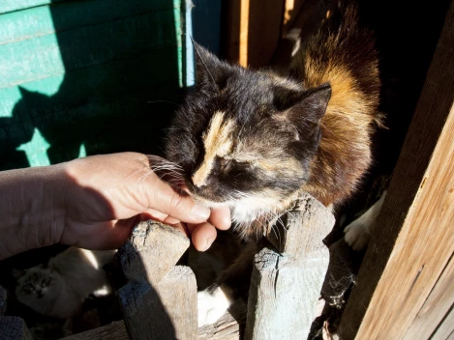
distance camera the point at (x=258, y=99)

49.7cm

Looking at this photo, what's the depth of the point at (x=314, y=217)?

42.0cm

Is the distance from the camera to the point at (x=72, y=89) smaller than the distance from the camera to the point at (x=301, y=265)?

no

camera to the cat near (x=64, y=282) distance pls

76.5cm

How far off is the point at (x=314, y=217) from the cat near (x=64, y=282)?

44.4cm

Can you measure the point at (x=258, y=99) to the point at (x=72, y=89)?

31.9cm

